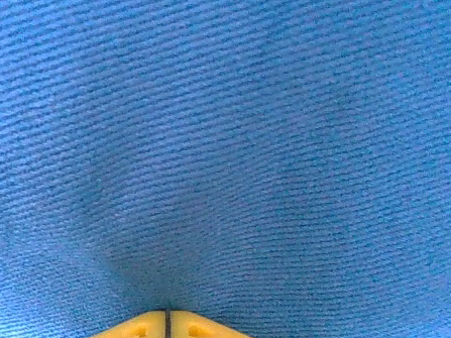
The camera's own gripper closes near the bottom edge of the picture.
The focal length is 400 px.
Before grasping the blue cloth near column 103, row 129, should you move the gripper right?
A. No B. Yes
A. No
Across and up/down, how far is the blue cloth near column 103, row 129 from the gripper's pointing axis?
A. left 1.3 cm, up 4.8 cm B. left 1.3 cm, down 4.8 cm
A. left 1.3 cm, up 4.8 cm
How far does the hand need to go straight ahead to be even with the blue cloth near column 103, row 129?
0.6 cm
